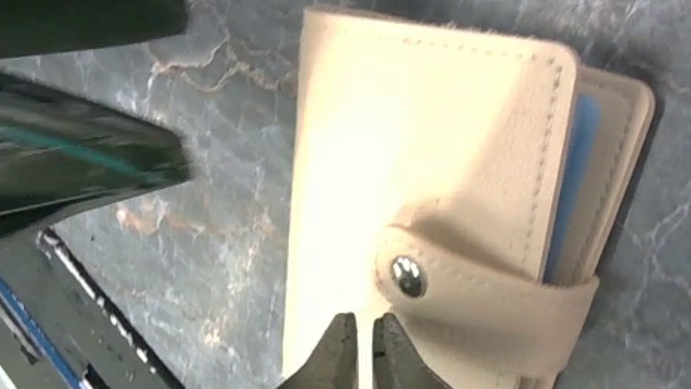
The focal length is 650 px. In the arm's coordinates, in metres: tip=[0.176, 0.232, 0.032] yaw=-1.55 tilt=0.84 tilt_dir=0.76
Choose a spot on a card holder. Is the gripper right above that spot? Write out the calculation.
Card holder: at (434, 105)
Where the gripper would land: (429, 290)
Error right in the picture ≈ 0.014 m
Error up in the picture ≈ 0.051 m
Picture right, in the arm's axes = (cos(yaw), sin(yaw)) = (cos(-1.55), sin(-1.55)) = (0.021, -1.000)
Picture up, in the arm's axes = (-sin(yaw), cos(yaw)) = (1.000, 0.021)
Move = error right × picture right + error up × picture up = 0.014 × (0.021, -1.000) + 0.051 × (1.000, 0.021) = (0.051, -0.013) m
New position = tip + move = (0.176, 0.232) + (0.051, -0.013) = (0.227, 0.219) m
Distance to move = √(0.051² + (-0.013)²) = 0.053 m
Lined up (within 0.02 m)? 0.053 ≥ 0.02, so no
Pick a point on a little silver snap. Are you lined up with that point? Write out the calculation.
Little silver snap: at (408, 273)
Where the gripper would land: (429, 290)
Error right in the picture ≈ 0.010 m (measured in the arm's xy plane; from this camera angle, the point appears left of the landing spot)
Error up in the picture ≈ 0.014 m
Picture right, in the arm's axes = (cos(yaw), sin(yaw)) = (cos(-1.55), sin(-1.55)) = (0.021, -1.000)
Picture up, in the arm's axes = (-sin(yaw), cos(yaw)) = (1.000, 0.021)
Move = error right × picture right + error up × picture up = 0.010 × (0.021, -1.000) + 0.014 × (1.000, 0.021) = (0.014, -0.010) m
New position = tip + move = (0.176, 0.232) + (0.014, -0.010) = (0.190, 0.222) m
Distance to move = √(0.014² + (-0.010)²) = 0.017 m
Lined up (within 0.02 m)? 0.017 < 0.02, so yes
